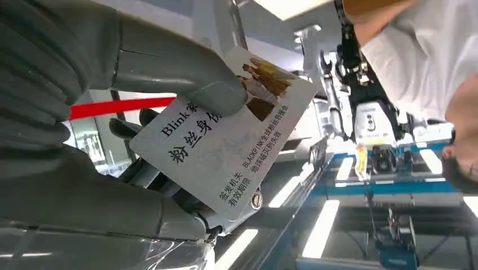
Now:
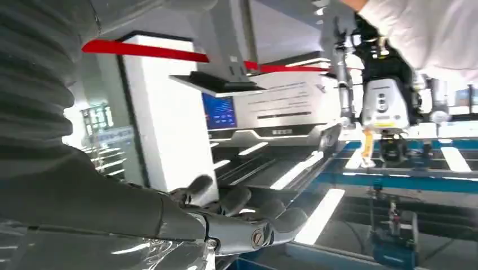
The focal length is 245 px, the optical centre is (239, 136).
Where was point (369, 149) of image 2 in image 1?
[364, 164]
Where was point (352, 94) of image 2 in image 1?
[341, 116]
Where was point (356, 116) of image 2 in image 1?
[348, 134]
